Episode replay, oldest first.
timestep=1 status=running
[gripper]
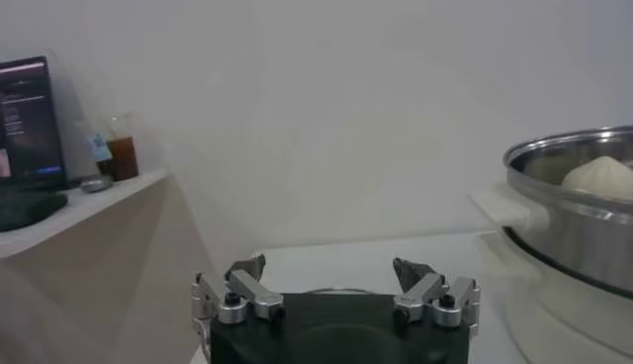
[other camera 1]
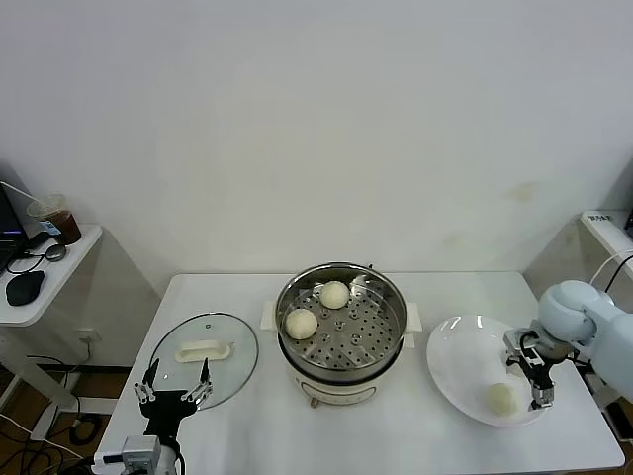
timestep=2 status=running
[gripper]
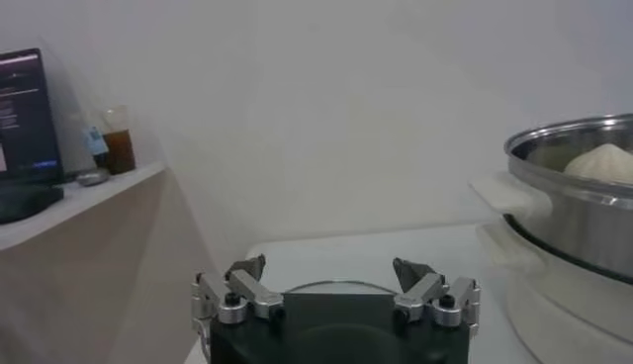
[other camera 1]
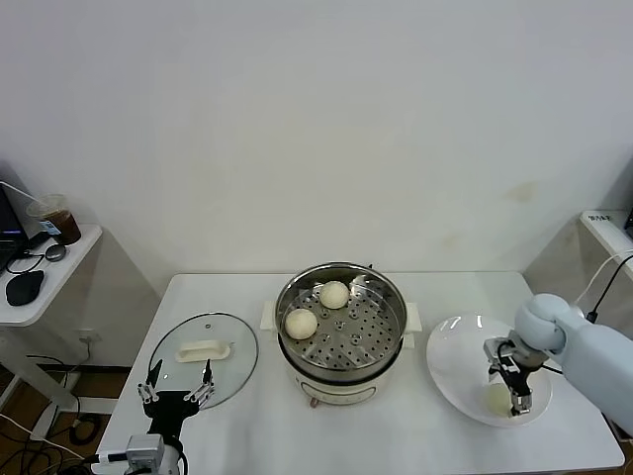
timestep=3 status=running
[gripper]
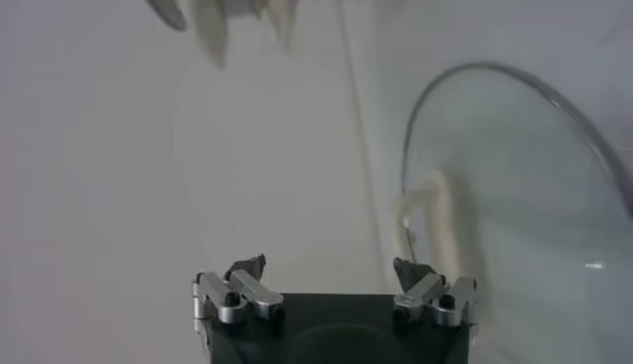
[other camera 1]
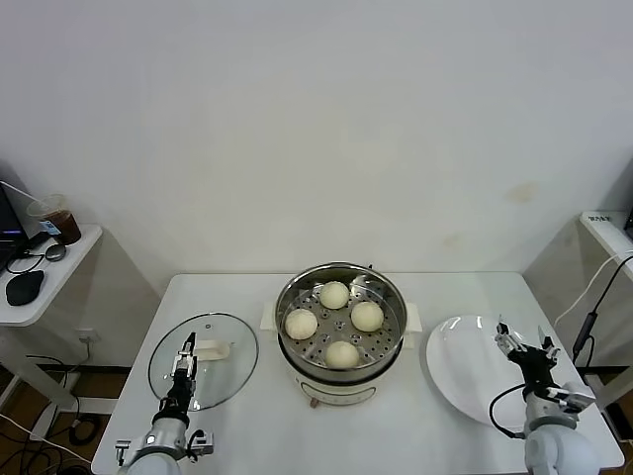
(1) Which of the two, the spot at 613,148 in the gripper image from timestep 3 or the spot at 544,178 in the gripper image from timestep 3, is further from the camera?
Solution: spot at 544,178 in the gripper image from timestep 3
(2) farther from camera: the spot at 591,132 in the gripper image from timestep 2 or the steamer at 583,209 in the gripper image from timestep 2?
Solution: spot at 591,132 in the gripper image from timestep 2
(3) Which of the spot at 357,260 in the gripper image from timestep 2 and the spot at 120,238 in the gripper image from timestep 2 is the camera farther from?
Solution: spot at 120,238 in the gripper image from timestep 2
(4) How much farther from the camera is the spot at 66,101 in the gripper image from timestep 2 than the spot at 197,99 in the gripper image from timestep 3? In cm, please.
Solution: 13.2
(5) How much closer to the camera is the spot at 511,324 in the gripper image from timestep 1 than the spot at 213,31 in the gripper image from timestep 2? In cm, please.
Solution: 22.7
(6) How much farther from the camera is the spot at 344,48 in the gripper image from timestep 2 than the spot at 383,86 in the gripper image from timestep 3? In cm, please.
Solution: 17.2
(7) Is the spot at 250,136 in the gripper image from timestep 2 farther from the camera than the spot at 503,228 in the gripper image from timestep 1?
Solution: Yes.
